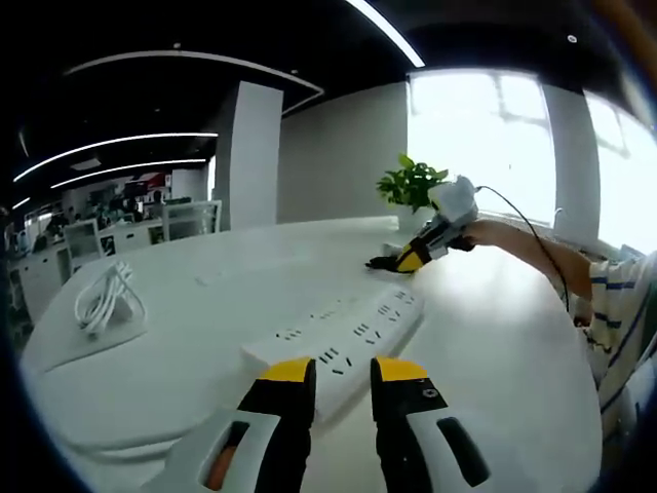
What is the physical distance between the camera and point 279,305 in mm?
285

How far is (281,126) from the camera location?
3244 mm

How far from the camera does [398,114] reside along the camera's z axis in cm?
213.2

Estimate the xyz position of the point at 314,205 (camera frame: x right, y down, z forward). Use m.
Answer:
(-0.361, -0.798, 3.145)

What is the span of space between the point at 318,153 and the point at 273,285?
3.019 m

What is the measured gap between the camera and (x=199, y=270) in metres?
0.390

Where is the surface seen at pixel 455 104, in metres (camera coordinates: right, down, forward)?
(1.305, -1.753, 1.736)

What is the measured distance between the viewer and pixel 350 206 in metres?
2.788

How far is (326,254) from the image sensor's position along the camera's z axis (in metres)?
0.558

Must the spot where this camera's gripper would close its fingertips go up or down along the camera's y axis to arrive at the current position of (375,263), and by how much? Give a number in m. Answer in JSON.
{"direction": "up", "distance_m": 0.044}

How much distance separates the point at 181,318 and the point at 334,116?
10.524ft

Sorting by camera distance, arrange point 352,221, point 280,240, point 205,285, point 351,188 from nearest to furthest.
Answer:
point 205,285
point 280,240
point 352,221
point 351,188

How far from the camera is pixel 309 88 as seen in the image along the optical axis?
2.409 metres

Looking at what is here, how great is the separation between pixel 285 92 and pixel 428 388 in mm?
3608

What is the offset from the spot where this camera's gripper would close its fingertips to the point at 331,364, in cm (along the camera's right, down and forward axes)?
(-0.3, 2.7, 2.6)

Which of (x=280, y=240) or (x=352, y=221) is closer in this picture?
(x=280, y=240)

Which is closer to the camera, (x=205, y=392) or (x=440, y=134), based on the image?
(x=205, y=392)

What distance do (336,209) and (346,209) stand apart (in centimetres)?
16.9

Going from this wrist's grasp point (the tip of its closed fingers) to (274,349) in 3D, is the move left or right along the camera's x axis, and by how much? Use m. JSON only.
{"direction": "left", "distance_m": 0.047}

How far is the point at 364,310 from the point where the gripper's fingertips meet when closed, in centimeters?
10.0

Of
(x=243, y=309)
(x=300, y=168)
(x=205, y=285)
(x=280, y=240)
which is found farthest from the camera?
(x=300, y=168)

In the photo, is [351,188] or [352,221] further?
[351,188]

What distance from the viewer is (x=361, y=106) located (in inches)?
93.05

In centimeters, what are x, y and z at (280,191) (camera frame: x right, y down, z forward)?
(-99.6, -117.1, 352.0)

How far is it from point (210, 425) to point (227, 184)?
278.6 cm

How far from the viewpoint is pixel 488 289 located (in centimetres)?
35.5

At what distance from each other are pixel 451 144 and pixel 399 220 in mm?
1695
